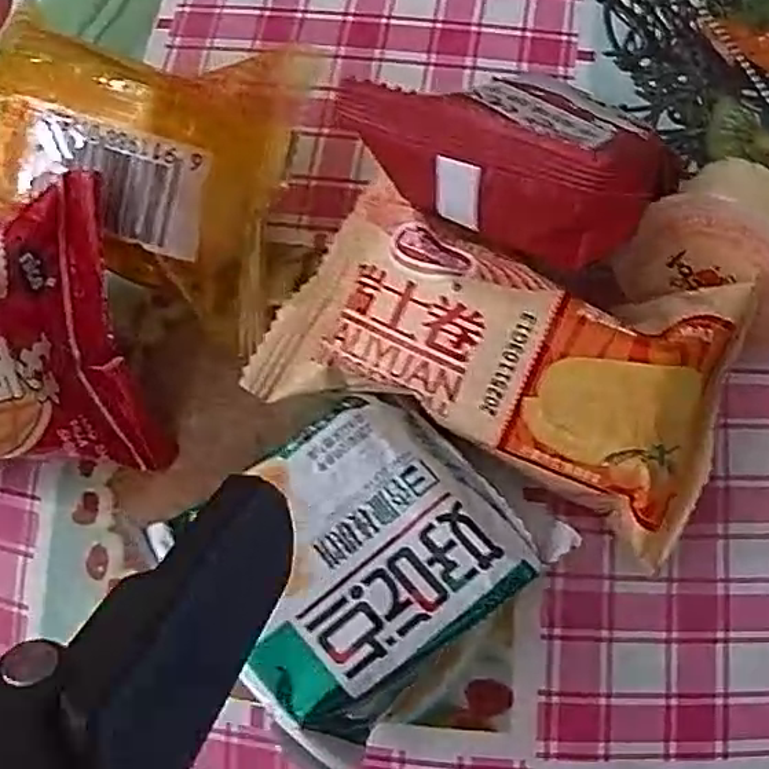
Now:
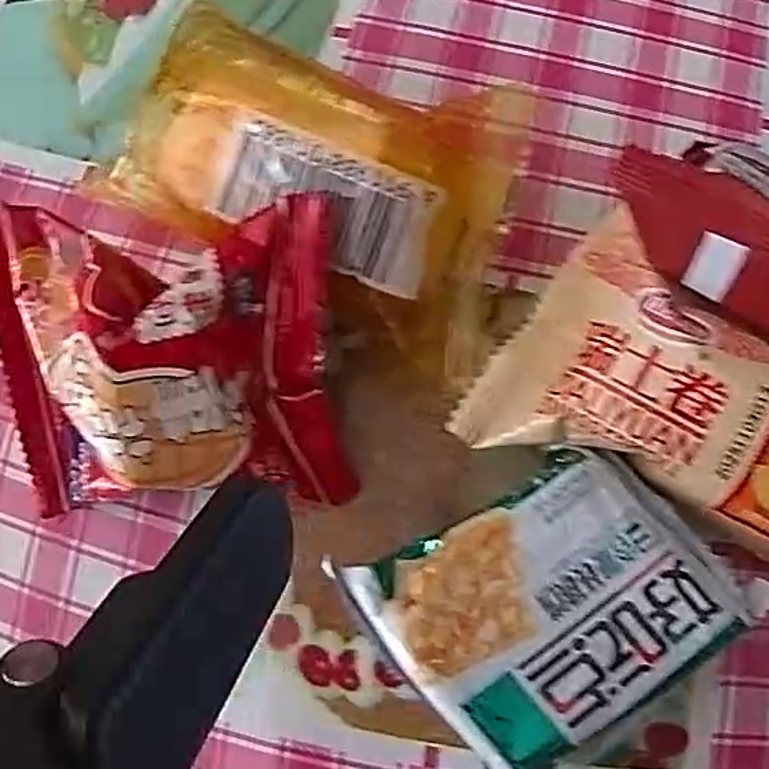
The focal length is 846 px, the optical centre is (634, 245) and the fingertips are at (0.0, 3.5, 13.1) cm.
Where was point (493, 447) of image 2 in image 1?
[285, 400]
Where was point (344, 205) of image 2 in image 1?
[120, 177]
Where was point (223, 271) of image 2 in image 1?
[6, 249]
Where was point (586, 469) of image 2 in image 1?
[362, 414]
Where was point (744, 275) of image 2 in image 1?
[486, 199]
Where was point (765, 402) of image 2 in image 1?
[527, 330]
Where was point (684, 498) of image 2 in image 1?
[466, 438]
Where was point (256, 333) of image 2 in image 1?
[53, 306]
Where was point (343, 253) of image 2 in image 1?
[125, 223]
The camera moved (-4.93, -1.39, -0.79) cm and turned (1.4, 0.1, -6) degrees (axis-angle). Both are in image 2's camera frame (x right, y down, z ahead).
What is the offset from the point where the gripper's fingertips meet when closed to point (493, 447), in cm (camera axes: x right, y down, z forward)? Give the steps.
In image 1: (285, 400)
Lens distortion: too large to triangulate
Depth by eye ≈ 17.7 cm
Right of the camera ≈ -3.0 cm
Down from the camera ≈ 4.4 cm
Offset = (right, down, depth) - fingertips = (-3.0, 4.4, 17.7) - (0.0, 3.5, 13.1) = (-3.0, 0.9, 4.6) cm
Between the fingers? no
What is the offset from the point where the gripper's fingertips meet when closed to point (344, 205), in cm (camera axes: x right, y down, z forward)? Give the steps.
In image 1: (120, 177)
Lens distortion: too large to triangulate
Depth by eye ≈ 16.4 cm
Right of the camera ≈ -5.9 cm
Down from the camera ≈ -0.8 cm
Offset = (right, down, depth) - fingertips = (-5.9, -0.8, 16.4) - (0.0, 3.5, 13.1) = (-5.9, -4.3, 3.3) cm
Between the fingers? no
